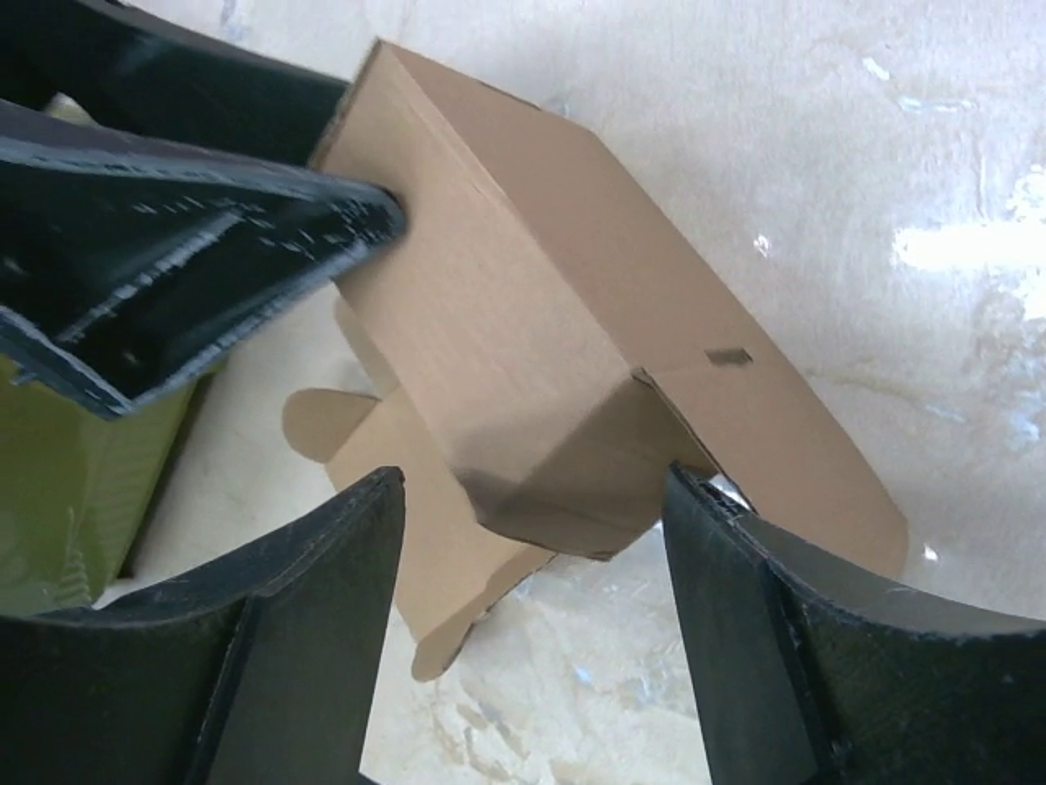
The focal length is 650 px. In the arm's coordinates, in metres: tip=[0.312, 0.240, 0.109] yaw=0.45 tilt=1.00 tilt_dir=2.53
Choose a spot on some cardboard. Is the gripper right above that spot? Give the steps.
Cardboard: pixel (558, 350)
Going straight down, the gripper lands at: (529, 479)
Error right in the image ~ 0.013 m
Error up in the image ~ 0.029 m
Image right, in the arm's axes = (cos(yaw), sin(yaw)) = (cos(0.45), sin(0.45)) = (0.900, 0.435)
Image up, in the arm's axes = (-sin(yaw), cos(yaw)) = (-0.435, 0.900)
Move = error right * image right + error up * image up = 0.013 * (0.900, 0.435) + 0.029 * (-0.435, 0.900) = (-0.001, 0.032) m
New position = tip + move = (0.312, 0.240) + (-0.001, 0.032) = (0.311, 0.272) m
Distance to move = sqrt((-0.001)**2 + 0.032**2) = 0.032 m
Lined up (within 0.02 m)? 0.032 >= 0.02, so no
